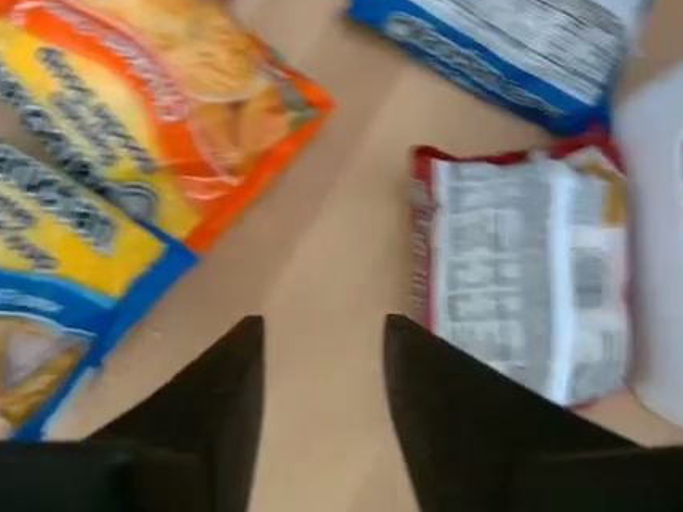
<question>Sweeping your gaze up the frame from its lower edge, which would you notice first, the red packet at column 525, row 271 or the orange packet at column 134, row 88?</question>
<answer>the red packet</answer>
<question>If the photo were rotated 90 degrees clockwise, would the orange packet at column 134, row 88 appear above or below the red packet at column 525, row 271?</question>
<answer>above</answer>
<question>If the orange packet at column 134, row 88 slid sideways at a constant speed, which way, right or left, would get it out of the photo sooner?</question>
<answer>left</answer>
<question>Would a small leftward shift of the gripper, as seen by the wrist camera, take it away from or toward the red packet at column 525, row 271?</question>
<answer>away from</answer>
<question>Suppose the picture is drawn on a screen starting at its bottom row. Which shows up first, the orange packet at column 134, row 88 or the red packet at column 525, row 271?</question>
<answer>the red packet</answer>
